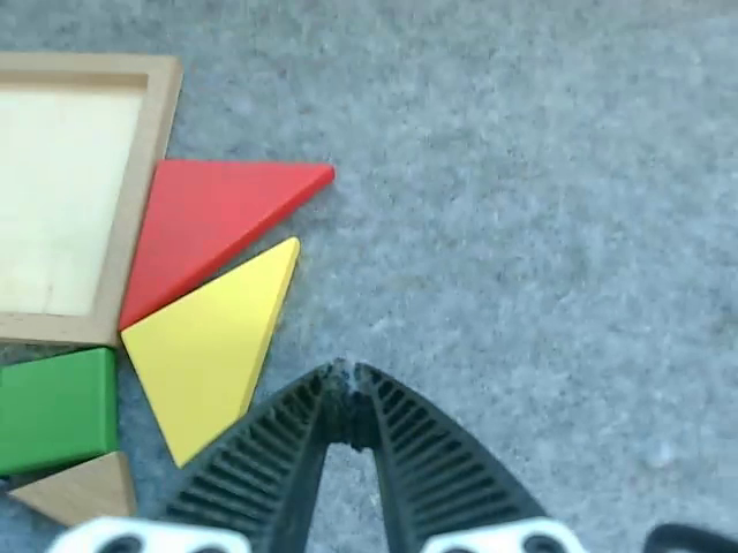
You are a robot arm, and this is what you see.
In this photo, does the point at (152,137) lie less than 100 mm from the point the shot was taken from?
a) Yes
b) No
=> b
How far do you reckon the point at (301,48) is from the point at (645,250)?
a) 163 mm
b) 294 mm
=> a
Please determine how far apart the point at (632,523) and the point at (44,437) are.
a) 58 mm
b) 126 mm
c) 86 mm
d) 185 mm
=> d
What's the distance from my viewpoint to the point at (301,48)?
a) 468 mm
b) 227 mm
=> b
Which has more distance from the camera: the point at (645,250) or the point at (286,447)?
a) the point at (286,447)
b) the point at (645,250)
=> b
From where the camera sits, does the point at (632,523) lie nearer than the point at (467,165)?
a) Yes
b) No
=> a
